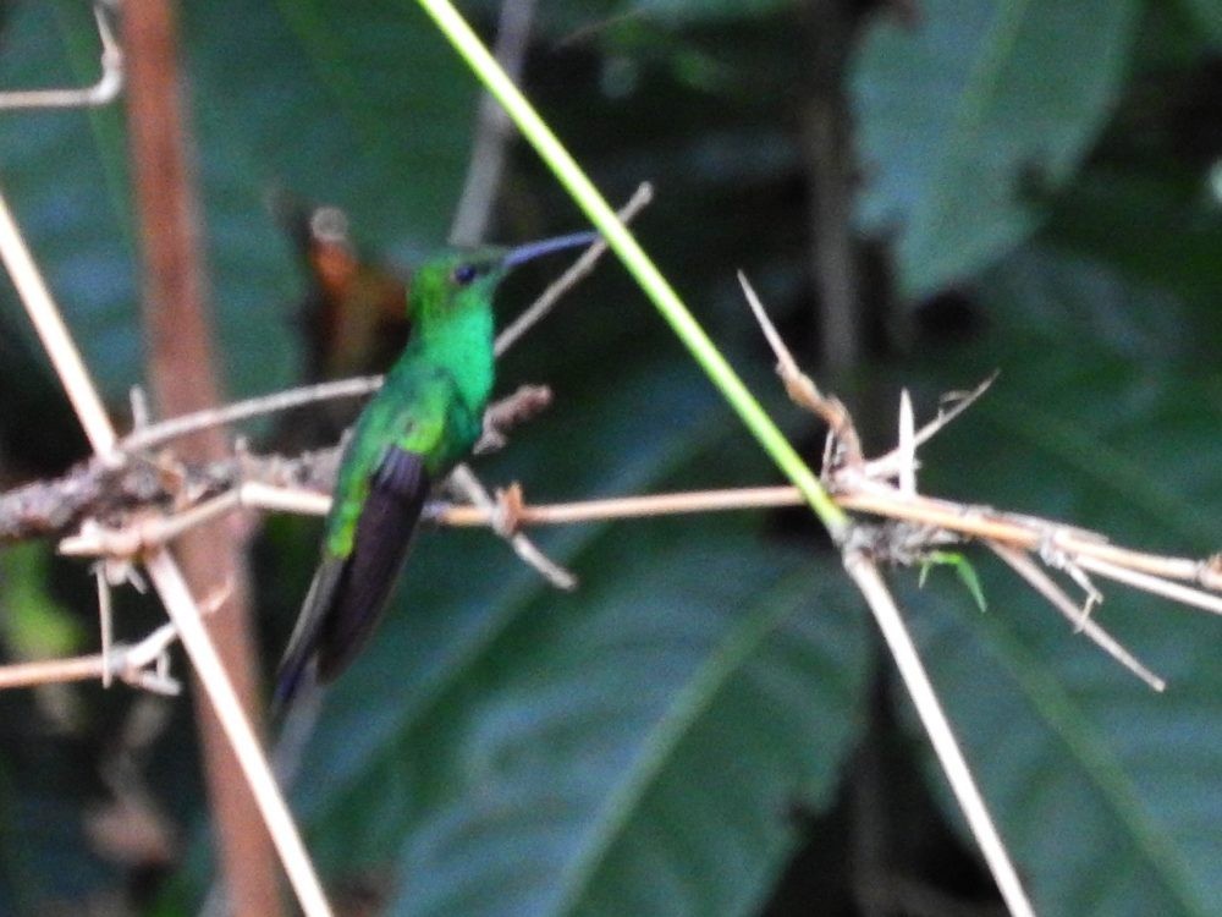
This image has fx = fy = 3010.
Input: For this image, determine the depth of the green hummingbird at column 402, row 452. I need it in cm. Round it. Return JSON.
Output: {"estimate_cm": 55}
